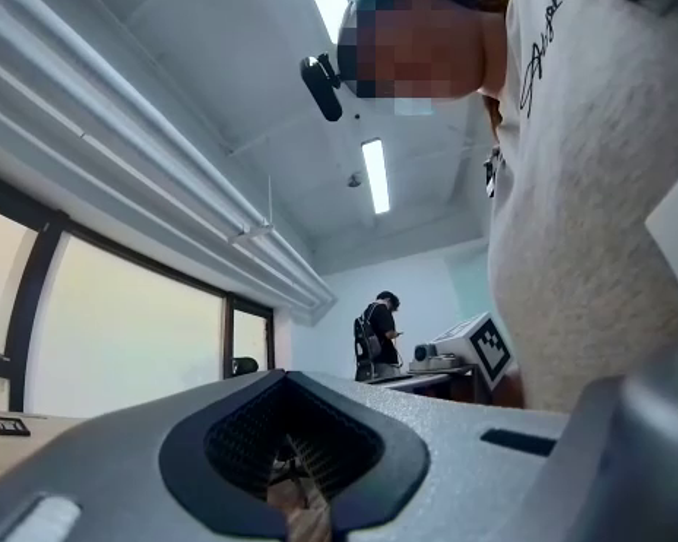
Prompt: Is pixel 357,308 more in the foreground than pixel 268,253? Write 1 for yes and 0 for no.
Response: 0

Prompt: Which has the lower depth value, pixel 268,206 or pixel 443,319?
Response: Pixel 268,206.

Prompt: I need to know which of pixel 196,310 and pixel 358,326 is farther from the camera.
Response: Pixel 358,326.

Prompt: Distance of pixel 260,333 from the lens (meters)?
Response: 2.66 metres.

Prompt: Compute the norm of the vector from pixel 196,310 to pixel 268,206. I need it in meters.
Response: 1.65 metres.

